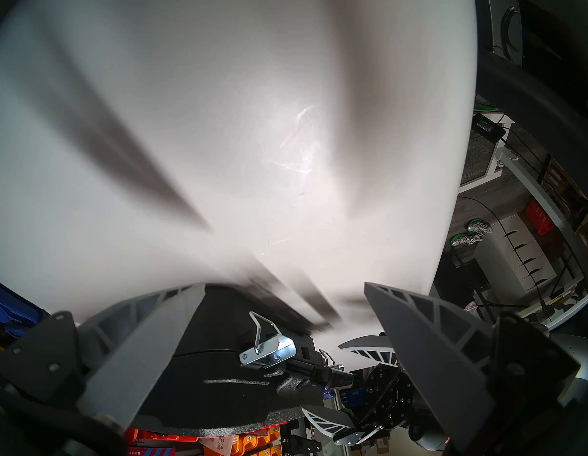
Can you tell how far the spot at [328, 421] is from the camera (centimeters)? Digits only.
23.5

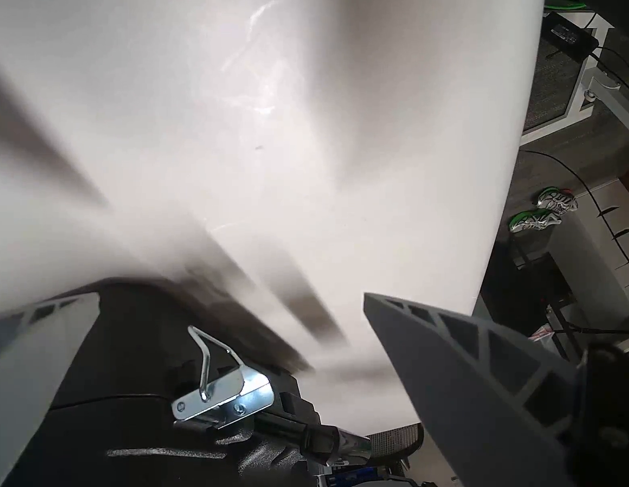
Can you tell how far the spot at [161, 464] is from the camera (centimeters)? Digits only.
14.5

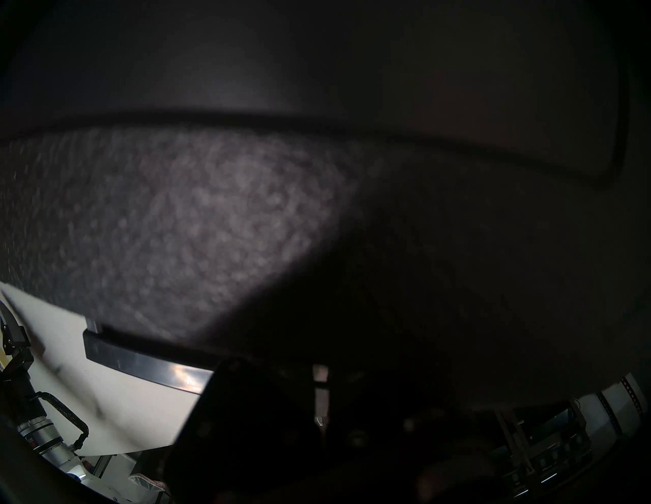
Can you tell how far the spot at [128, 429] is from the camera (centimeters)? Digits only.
27.8

